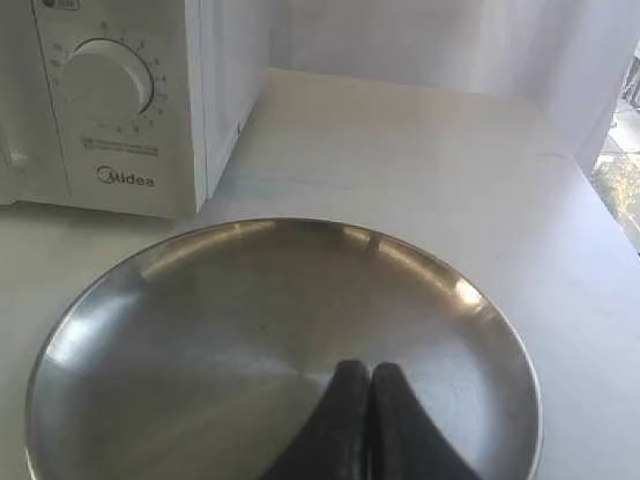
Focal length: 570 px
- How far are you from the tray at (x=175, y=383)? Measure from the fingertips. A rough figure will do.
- ~22 centimetres
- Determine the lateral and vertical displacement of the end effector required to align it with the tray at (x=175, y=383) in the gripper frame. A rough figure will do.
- left 10 centimetres; down 10 centimetres
